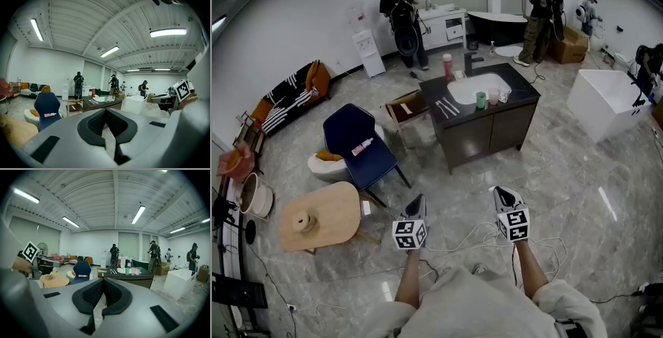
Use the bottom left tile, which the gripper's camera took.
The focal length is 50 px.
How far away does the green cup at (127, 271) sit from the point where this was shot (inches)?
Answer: I'd say 26.1 in.
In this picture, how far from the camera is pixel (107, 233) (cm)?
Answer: Roughly 344.7 cm from the viewpoint.
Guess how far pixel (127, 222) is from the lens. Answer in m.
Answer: I'd estimate 2.518 m.
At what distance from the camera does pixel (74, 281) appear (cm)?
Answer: The camera is 89.8 cm from pixel (74, 281).
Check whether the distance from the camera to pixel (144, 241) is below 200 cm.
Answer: No.
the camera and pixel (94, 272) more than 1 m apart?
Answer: Yes.
